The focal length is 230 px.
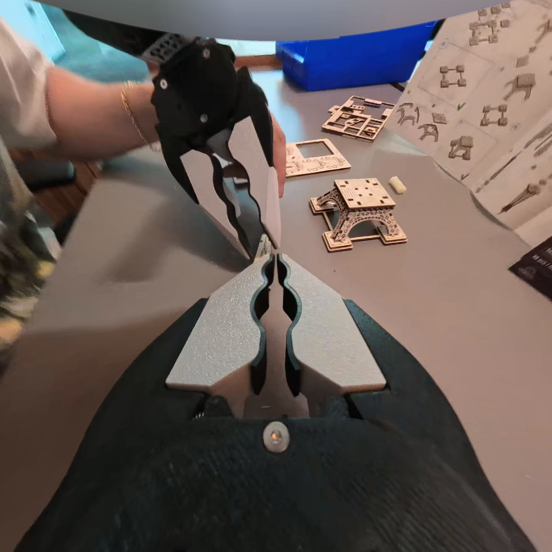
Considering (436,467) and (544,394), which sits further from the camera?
(544,394)

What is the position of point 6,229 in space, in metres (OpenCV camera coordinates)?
(-0.281, -0.049, 0.241)

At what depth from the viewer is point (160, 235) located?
0.250 metres

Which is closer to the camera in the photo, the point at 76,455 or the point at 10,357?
the point at 76,455

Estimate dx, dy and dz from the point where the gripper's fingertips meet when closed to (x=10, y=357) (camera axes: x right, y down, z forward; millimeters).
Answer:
(-198, 75, 21)

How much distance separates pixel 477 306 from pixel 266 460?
22.8cm

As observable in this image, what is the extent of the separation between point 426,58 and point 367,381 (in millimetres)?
440

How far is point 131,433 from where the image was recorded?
0.175 ft

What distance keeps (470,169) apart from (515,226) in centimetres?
9.5

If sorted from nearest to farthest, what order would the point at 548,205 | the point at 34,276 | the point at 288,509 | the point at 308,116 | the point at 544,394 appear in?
the point at 288,509 → the point at 544,394 → the point at 548,205 → the point at 34,276 → the point at 308,116

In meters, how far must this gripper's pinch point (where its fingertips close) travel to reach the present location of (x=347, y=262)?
0.102

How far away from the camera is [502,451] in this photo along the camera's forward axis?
5.40 inches

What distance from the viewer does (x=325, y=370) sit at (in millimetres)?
68

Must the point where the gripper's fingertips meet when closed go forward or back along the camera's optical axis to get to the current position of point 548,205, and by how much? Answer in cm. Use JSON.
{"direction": "forward", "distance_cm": 7.4}

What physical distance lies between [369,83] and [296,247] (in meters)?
0.555

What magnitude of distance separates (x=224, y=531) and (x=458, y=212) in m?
0.341

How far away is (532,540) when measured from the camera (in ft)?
0.380

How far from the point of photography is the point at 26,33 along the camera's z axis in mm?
2844

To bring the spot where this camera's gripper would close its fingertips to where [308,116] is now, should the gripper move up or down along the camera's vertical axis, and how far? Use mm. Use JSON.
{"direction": "up", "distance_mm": 290}

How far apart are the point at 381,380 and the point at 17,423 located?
0.729 ft

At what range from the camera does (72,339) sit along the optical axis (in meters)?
0.181

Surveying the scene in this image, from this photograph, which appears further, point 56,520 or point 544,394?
point 544,394

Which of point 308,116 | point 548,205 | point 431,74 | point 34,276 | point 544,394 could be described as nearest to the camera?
point 544,394

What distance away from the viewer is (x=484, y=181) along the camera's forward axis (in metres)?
0.277

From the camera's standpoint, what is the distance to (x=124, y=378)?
65mm

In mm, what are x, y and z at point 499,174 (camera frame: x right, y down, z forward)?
(253, -115, 262)

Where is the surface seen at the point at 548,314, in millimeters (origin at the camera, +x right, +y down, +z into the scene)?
(224, 32, 190)
